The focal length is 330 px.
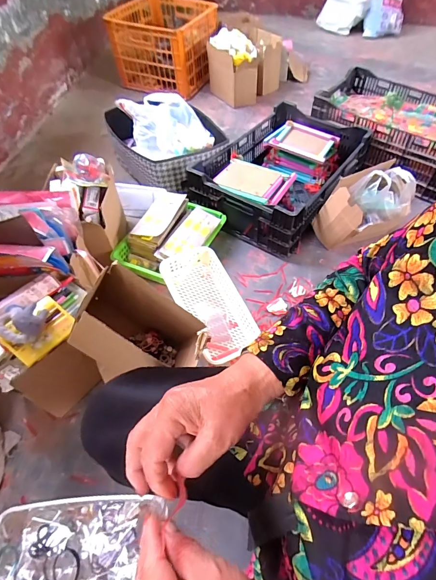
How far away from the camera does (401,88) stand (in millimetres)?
1387

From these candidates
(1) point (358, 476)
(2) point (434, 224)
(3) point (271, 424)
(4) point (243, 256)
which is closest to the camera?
(1) point (358, 476)

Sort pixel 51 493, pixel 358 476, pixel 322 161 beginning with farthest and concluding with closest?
1. pixel 322 161
2. pixel 51 493
3. pixel 358 476

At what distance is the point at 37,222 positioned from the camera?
30.37 inches

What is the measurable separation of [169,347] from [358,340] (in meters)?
0.510

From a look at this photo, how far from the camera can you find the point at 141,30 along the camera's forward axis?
1769 millimetres

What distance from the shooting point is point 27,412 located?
839 millimetres

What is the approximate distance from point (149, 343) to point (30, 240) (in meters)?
0.320

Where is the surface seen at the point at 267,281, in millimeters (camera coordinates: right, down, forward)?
(166, -23, 1034)

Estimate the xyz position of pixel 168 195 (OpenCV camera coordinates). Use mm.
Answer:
(-150, -302, 1121)

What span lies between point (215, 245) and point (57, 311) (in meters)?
0.570

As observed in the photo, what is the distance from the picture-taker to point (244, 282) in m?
1.040

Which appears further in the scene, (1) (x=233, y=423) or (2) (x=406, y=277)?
(1) (x=233, y=423)

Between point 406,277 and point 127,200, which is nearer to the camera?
point 406,277

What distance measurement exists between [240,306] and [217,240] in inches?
17.74

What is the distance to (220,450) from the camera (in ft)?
0.833

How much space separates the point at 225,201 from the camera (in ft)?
3.629

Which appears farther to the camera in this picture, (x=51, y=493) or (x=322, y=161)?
(x=322, y=161)

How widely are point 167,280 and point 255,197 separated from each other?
1.390 feet

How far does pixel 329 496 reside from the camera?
0.197 meters

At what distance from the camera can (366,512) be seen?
6.74 inches

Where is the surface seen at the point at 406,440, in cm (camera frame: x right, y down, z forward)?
(10.8, 8.6, 17.1)

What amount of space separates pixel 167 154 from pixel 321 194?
0.619 m
